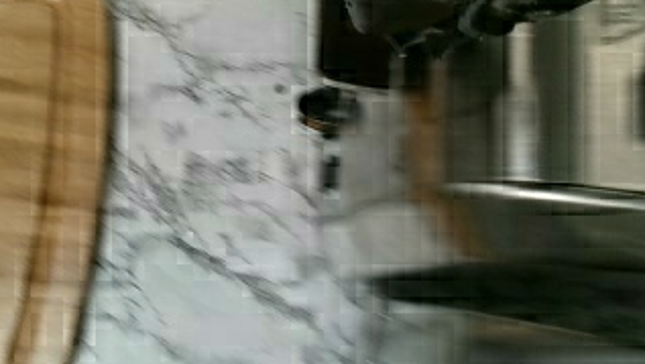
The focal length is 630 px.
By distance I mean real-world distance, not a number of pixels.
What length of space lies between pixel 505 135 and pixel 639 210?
0.140 feet

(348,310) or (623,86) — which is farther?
(348,310)

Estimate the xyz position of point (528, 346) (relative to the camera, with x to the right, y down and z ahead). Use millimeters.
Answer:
(43, 35, 135)

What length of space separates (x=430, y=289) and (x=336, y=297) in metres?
0.108

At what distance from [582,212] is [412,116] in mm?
62

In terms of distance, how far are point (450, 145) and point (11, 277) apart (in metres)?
0.216

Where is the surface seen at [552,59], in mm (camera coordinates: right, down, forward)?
(67, -36, 185)

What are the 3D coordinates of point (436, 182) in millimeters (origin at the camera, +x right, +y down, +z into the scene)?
(36, 0, 198)

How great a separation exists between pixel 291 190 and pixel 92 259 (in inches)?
4.31

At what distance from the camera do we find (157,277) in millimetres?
324

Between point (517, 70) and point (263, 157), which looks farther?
point (263, 157)

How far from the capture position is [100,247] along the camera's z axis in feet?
1.050

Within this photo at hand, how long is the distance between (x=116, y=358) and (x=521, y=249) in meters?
0.214

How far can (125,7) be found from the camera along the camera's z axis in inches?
13.48

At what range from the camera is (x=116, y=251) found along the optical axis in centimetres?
32.2

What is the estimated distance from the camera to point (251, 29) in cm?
35.7

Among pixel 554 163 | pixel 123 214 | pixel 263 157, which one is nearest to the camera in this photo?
pixel 554 163

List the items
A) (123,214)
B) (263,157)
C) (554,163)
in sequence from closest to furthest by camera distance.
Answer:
(554,163) < (123,214) < (263,157)

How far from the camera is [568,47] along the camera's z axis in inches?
7.28

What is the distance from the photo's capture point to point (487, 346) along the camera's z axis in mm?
139

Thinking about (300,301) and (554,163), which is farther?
(300,301)

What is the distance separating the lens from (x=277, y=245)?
0.341 m

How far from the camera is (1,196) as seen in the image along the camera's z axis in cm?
29.7
